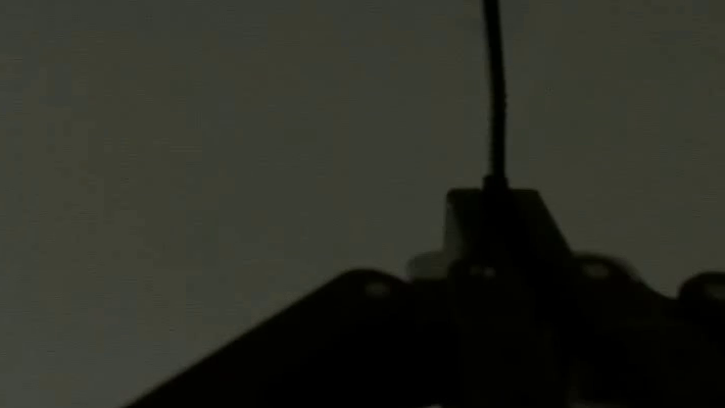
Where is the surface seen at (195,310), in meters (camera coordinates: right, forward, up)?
(-0.067, 0.306, -0.043)

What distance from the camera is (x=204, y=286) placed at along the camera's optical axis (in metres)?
0.30

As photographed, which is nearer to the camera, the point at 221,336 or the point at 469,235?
the point at 469,235

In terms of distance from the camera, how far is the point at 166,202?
0.27m

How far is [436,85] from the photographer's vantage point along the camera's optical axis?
0.743 ft

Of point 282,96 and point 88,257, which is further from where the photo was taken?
point 88,257

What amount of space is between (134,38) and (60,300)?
13.4cm

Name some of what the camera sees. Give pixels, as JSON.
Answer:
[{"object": "cable", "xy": [489, 10]}]

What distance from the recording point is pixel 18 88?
0.25m

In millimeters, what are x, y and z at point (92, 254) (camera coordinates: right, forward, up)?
(-105, 294, -19)

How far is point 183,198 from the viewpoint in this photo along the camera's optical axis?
269 mm

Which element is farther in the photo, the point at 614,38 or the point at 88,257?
the point at 88,257

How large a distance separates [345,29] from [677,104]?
0.10 m

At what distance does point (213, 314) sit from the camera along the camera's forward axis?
0.31 meters

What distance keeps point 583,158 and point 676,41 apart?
0.05 meters

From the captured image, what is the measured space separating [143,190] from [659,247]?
18.0cm

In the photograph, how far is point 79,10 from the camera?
8.96 inches

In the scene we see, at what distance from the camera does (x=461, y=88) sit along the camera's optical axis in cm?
22.6
